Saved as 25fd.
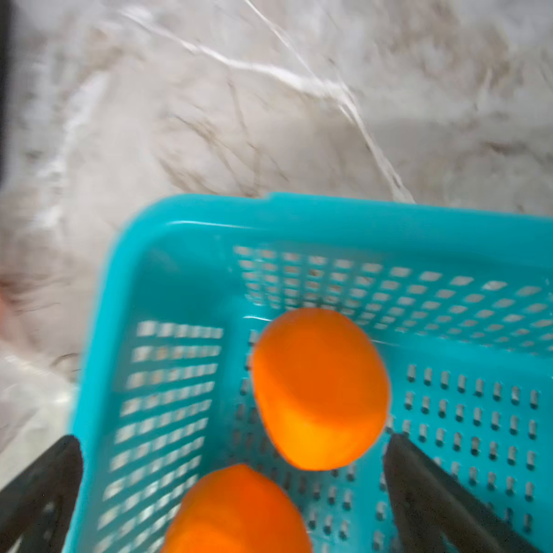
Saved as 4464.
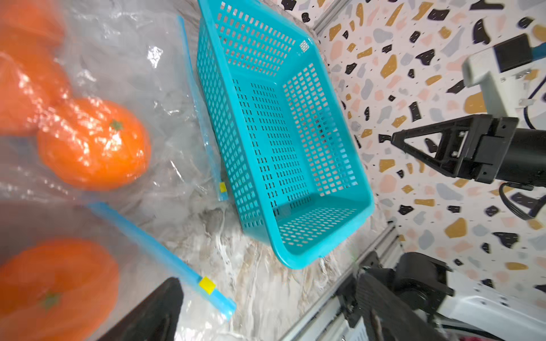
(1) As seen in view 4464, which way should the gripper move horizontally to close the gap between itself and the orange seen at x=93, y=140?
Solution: left
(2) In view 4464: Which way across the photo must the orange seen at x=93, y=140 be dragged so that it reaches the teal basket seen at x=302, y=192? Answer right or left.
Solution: right
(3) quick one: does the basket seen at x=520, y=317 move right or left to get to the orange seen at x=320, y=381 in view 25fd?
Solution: left
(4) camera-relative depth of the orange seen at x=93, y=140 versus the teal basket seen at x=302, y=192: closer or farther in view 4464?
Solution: closer
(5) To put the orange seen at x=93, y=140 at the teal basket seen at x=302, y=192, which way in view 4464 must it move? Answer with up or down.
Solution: down
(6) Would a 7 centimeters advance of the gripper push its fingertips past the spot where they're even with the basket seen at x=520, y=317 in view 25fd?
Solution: Yes.
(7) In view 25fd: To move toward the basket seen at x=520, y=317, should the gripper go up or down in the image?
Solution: up
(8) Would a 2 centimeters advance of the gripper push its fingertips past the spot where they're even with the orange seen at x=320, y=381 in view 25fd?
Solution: No.
